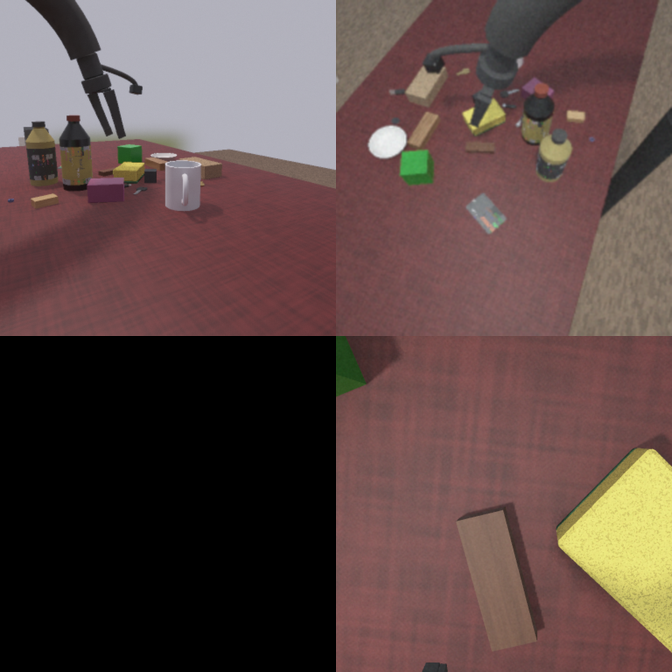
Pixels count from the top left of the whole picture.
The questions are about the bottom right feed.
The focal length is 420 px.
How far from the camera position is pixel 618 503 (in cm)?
18.9

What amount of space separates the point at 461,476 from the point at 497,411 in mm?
39

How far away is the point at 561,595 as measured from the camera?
23.5cm

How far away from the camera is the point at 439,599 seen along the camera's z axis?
241 mm

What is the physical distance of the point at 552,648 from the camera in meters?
0.240

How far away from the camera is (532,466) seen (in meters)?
0.226

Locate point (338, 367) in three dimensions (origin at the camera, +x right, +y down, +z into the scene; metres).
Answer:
(-0.074, -0.062, 0.201)

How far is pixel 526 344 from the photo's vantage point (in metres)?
0.217

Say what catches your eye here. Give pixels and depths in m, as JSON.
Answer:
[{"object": "sponge", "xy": [669, 558], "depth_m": 0.190}, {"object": "block", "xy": [497, 578], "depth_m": 0.223}]

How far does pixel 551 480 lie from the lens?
22.6 centimetres

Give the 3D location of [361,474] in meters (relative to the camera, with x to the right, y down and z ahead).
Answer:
(-0.076, -0.016, 0.235)

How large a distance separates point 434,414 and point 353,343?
0.053 meters

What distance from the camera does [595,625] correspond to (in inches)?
9.27
